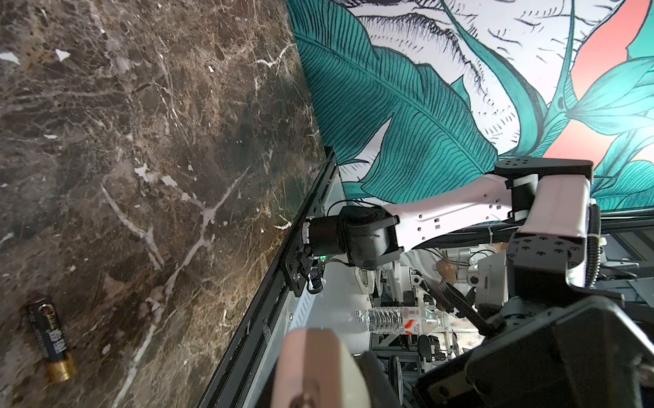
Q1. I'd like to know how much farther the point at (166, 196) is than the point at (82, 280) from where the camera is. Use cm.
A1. 6.6cm.

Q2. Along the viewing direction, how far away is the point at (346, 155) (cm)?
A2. 73.9cm.

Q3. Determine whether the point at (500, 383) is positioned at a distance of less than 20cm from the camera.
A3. Yep.

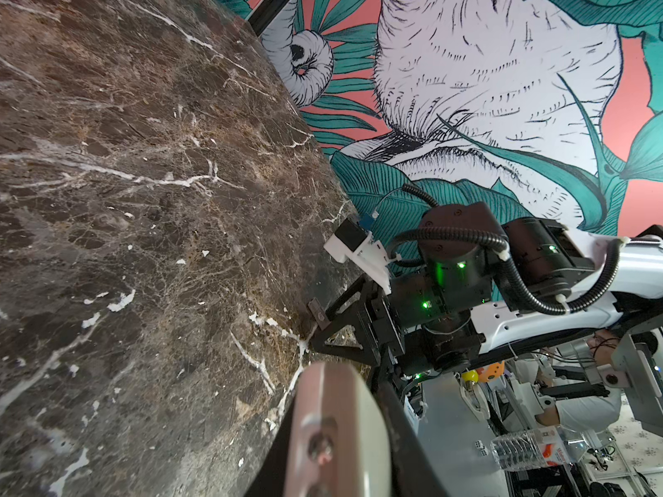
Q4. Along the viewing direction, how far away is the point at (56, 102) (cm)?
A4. 23.5cm.

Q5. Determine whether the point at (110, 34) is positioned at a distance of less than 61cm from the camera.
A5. Yep.

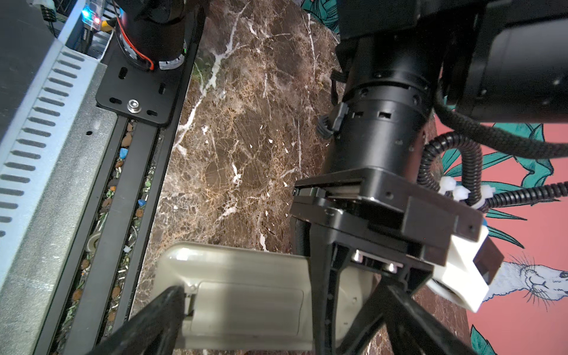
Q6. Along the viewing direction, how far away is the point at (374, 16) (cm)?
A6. 9.5cm.

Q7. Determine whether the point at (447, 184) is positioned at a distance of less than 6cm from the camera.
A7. Nope.

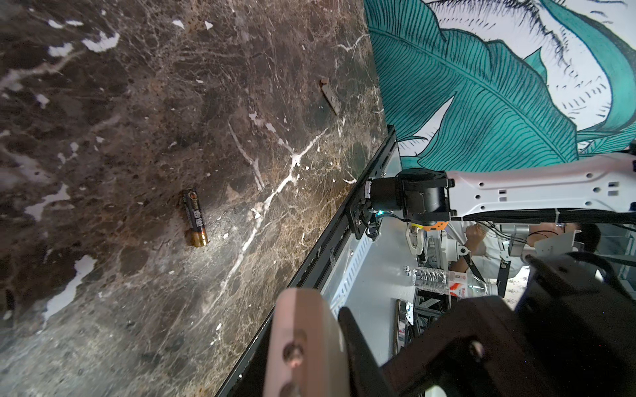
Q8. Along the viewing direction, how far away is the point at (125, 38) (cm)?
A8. 14.6cm.

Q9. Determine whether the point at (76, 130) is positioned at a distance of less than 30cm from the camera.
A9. Yep.

